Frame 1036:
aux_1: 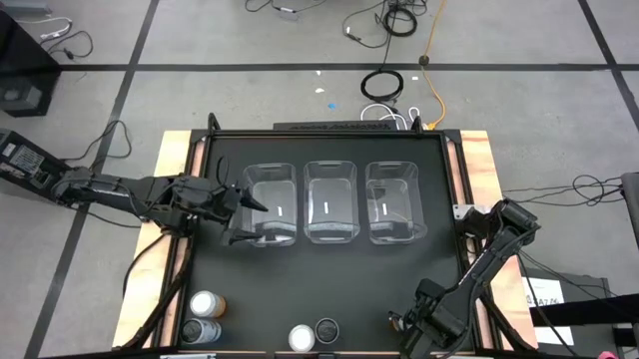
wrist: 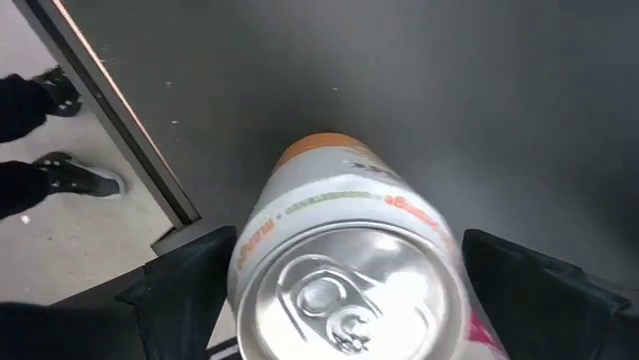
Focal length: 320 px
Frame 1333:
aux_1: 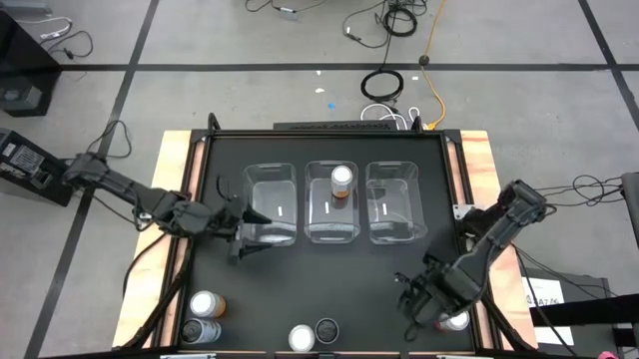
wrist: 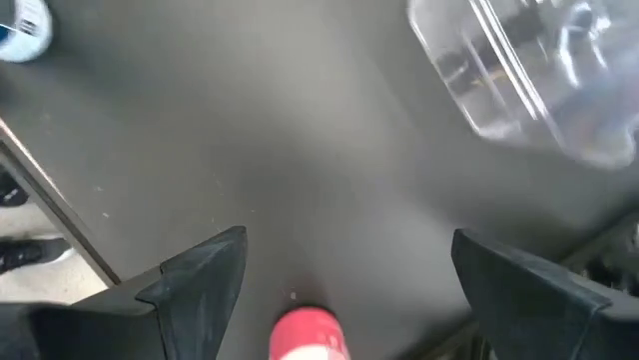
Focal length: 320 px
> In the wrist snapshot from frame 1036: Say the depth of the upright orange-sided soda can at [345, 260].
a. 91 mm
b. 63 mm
a
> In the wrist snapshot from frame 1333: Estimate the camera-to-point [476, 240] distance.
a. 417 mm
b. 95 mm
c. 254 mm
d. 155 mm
b
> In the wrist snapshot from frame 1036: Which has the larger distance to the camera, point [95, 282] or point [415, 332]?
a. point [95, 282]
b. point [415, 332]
a
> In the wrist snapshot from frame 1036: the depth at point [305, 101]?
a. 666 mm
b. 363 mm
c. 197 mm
c
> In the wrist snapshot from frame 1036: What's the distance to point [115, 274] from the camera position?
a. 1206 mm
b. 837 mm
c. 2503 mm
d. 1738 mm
a
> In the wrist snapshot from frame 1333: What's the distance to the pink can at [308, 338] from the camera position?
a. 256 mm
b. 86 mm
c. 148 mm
a
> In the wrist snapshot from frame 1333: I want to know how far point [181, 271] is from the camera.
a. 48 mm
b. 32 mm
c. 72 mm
c
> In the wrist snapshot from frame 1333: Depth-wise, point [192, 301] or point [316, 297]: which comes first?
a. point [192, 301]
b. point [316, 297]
a
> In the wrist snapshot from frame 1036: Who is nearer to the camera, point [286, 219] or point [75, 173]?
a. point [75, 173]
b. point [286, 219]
b
